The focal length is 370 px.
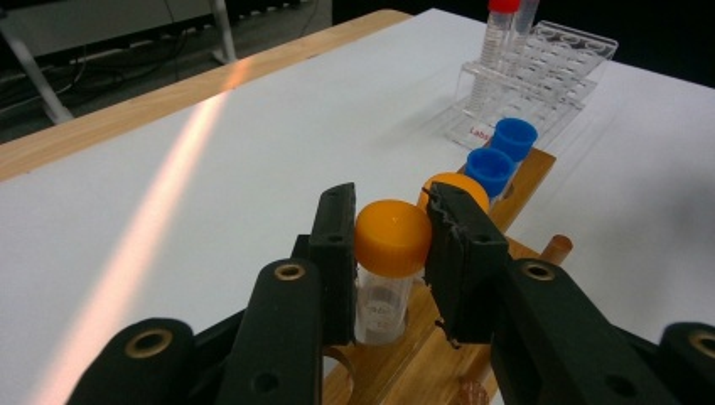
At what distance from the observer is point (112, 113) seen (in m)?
0.40

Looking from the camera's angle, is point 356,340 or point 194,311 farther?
point 194,311

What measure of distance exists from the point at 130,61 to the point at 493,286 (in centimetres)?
220.0

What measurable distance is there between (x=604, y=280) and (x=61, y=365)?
327mm

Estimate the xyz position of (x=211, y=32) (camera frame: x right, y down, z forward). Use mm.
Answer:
(-836, -975, 2087)

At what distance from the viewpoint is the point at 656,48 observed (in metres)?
0.73

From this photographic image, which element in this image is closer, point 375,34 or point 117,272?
point 117,272

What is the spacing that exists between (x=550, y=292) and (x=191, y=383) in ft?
0.20

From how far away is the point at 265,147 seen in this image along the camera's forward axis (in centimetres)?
33.3

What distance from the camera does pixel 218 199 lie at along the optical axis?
11.17 inches

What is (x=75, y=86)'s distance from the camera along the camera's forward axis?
63.27 inches

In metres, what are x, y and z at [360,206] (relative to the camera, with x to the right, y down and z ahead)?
(0.002, 0.003, 0.284)

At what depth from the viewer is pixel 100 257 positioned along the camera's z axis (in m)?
0.24

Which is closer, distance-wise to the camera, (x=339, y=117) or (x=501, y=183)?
(x=501, y=183)

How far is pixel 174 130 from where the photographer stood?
34.6cm

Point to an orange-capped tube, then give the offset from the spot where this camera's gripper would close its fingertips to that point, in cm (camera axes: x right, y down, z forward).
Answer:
[392, 242], offset (-0.2, 0.1, -3.0)

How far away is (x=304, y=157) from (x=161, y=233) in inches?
5.08

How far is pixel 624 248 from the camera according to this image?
10.31 inches
